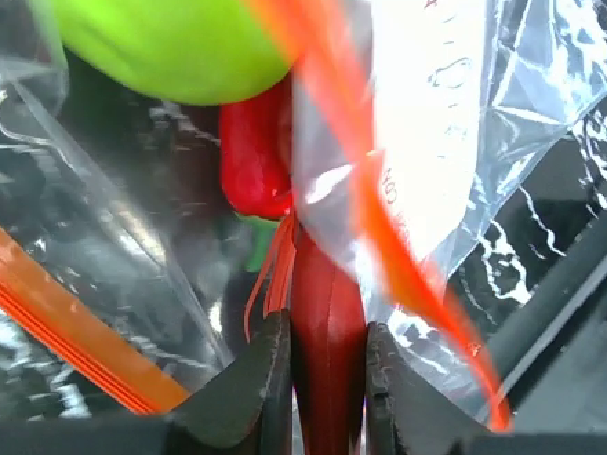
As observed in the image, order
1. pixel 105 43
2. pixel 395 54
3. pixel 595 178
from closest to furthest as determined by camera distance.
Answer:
pixel 395 54, pixel 105 43, pixel 595 178

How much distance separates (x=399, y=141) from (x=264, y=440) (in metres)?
0.078

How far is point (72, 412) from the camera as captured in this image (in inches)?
7.74

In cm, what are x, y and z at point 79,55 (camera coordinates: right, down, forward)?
(-7.4, -5.7, 18.7)

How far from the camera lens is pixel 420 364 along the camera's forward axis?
258 millimetres

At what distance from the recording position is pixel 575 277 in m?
0.313

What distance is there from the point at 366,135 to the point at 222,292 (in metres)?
0.120

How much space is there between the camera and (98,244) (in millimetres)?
202

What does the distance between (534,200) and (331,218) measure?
20.7cm

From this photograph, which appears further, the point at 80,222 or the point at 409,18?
the point at 80,222

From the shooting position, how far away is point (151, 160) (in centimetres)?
21.0

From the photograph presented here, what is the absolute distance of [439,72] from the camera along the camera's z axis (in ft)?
0.434

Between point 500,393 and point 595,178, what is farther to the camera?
point 595,178

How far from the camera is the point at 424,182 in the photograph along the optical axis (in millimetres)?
137

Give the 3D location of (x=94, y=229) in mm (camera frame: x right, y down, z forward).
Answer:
(-76, 1, 201)

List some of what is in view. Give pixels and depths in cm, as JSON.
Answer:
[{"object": "lobster", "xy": [324, 268], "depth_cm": 12.5}, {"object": "red chili pepper", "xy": [253, 157], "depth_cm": 18.8}]

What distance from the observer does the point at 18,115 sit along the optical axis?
0.631ft

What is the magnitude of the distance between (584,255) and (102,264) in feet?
0.881
